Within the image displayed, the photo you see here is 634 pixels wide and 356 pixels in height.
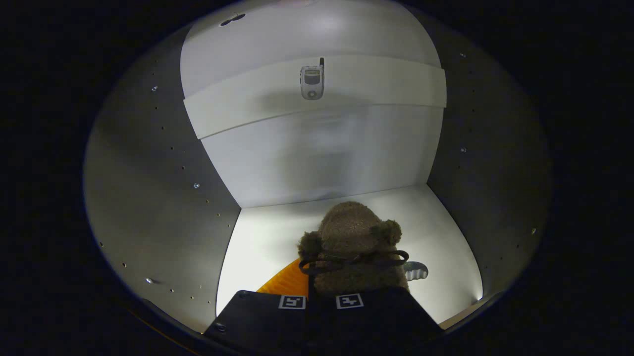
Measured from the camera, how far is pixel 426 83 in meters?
0.133

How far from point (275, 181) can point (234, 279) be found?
0.579 feet

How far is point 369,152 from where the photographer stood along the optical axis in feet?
0.684

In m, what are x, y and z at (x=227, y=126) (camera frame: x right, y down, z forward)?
(-0.117, -0.084, 0.167)

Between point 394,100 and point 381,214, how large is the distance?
0.184m

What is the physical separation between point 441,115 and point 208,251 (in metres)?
0.385

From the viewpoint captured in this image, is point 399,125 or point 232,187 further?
point 232,187

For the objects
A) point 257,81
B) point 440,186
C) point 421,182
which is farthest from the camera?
point 421,182

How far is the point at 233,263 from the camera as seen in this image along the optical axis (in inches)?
7.11

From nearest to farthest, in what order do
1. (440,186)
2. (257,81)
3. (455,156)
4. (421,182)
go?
(257,81) < (455,156) < (440,186) < (421,182)

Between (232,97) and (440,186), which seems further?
(440,186)

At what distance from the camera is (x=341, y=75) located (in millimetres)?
137

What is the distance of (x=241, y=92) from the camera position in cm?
14.0

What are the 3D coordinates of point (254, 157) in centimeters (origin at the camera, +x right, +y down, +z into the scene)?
(-9.0, -4.2, 20.4)

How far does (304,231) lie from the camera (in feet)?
0.733

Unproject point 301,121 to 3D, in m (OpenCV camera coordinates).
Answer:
(-0.023, -0.084, 0.174)

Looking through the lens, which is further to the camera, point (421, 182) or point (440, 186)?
point (421, 182)

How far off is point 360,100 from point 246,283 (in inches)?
11.49

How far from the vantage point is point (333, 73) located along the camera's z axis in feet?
0.442

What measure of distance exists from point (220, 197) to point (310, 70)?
9.23 inches

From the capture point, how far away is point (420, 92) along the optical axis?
0.472 ft

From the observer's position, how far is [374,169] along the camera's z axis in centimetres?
23.1

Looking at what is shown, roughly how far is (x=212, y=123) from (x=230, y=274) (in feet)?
0.764
